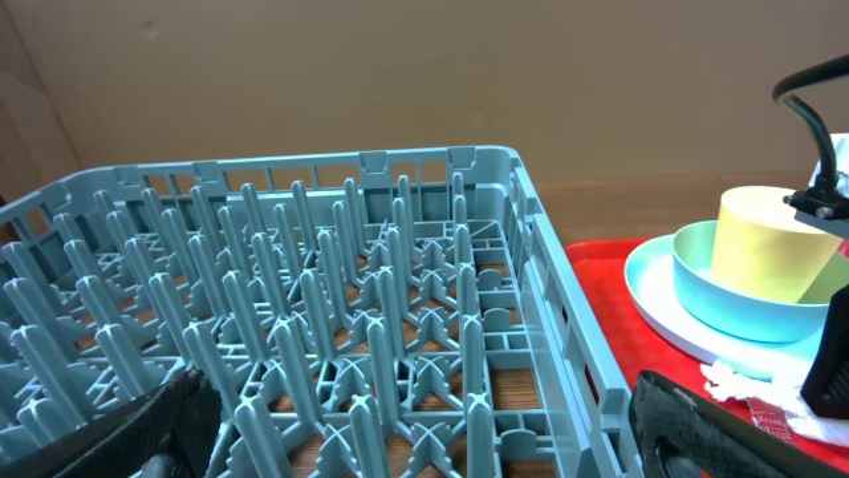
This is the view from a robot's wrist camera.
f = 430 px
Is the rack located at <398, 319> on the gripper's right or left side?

left

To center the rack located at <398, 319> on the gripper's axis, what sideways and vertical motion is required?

1.8 centimetres left and 10.8 centimetres down

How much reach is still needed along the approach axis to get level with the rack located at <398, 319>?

17.4 centimetres

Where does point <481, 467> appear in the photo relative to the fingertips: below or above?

below

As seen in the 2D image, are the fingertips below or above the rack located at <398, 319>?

below

